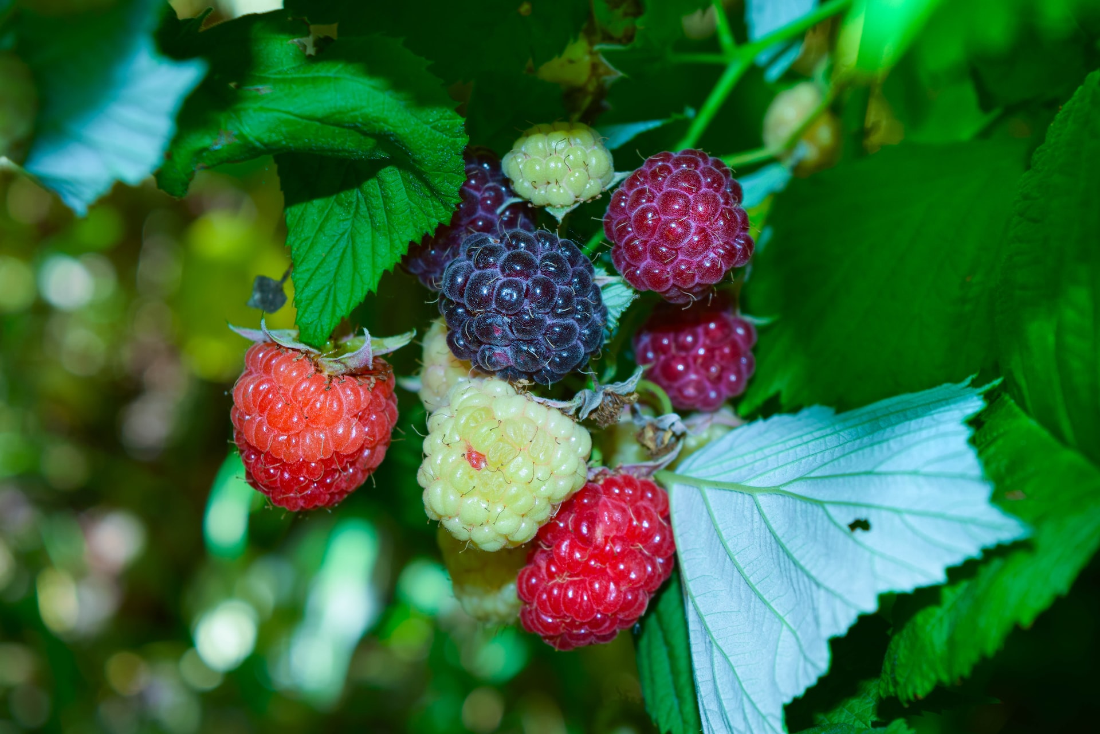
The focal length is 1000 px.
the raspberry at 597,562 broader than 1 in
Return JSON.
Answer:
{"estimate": false}
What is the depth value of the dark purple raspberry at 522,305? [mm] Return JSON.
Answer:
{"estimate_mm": 81}
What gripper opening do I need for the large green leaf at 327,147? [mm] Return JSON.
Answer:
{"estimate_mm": 24}
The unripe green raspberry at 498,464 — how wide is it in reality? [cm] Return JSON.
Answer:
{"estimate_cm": 1.4}
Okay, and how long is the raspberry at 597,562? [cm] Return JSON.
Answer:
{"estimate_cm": 1.7}
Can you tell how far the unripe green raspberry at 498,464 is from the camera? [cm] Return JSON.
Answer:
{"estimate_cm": 8.3}
